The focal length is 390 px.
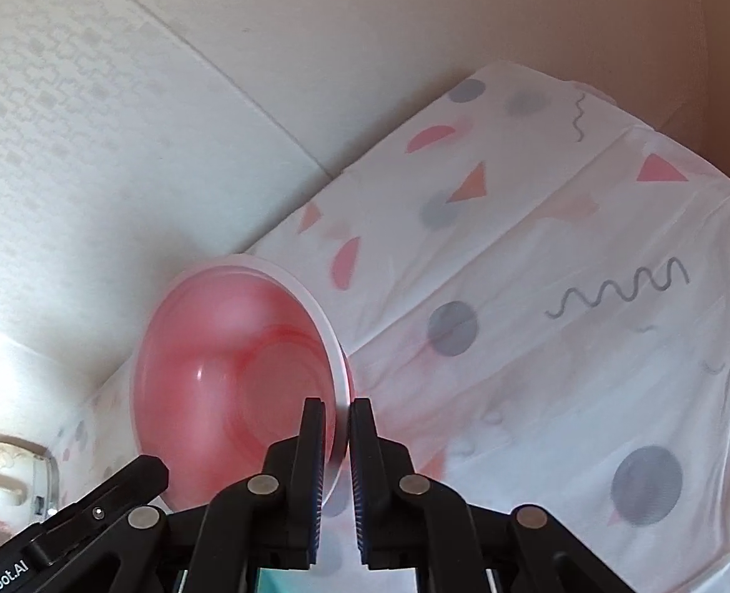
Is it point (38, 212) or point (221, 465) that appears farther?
point (38, 212)

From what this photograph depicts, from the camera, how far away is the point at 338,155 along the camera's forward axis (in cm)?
33.0

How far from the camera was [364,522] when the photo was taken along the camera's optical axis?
2.73 inches

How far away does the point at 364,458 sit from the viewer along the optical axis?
0.086m

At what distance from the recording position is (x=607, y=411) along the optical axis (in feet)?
0.375

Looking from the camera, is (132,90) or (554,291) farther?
(132,90)

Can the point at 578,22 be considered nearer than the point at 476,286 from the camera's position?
No

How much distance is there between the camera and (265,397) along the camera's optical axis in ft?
0.564

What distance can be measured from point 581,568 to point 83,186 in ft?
1.239

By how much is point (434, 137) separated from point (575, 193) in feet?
0.365

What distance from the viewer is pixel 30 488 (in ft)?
1.119

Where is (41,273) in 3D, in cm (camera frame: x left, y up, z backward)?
(32.2, 2.6, -28.4)

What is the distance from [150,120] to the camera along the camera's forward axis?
247 millimetres

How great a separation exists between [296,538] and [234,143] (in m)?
0.301

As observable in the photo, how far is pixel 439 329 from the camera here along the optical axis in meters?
0.171

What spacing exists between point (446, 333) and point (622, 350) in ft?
0.255

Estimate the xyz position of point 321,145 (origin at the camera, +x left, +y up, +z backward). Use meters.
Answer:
(0.036, 0.132, -0.318)

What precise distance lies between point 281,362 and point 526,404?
0.354ft

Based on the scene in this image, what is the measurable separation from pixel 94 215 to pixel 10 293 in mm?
150

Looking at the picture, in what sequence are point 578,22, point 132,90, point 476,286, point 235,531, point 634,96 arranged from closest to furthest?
point 235,531 < point 476,286 < point 132,90 < point 578,22 < point 634,96

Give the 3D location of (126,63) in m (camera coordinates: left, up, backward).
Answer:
(0.174, 0.178, -0.208)

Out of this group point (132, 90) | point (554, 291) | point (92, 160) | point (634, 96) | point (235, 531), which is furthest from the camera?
point (634, 96)

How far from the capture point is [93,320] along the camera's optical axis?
34.7cm
